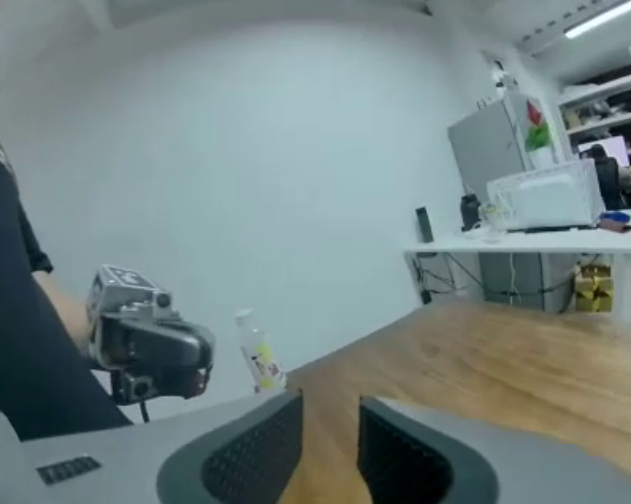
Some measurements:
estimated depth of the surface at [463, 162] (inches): 60.3
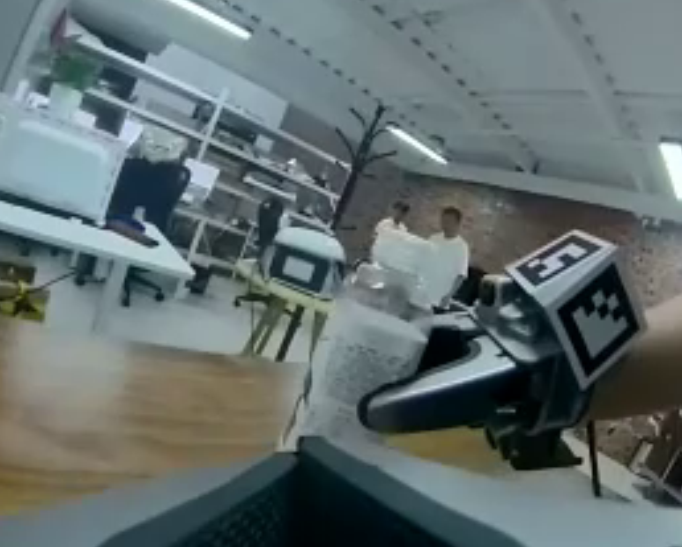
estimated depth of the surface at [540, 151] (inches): 180.7
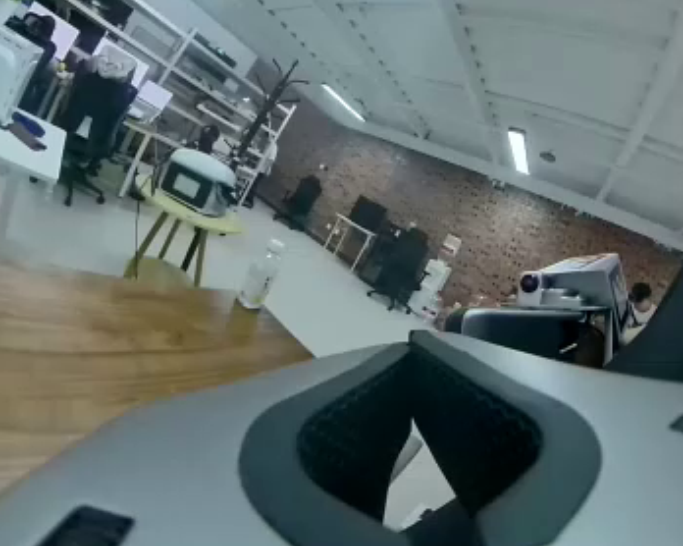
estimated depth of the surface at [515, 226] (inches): 156.1
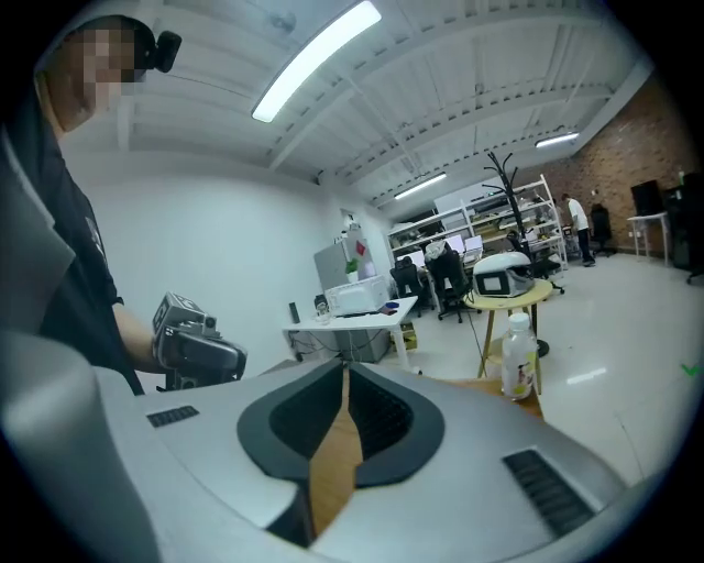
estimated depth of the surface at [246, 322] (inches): 53.0
